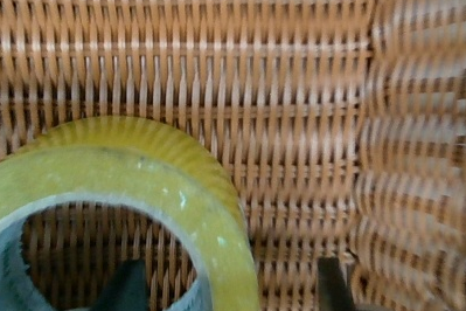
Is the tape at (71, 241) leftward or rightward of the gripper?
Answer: Left
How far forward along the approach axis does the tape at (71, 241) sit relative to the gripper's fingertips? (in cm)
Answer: ~3.0 centimeters
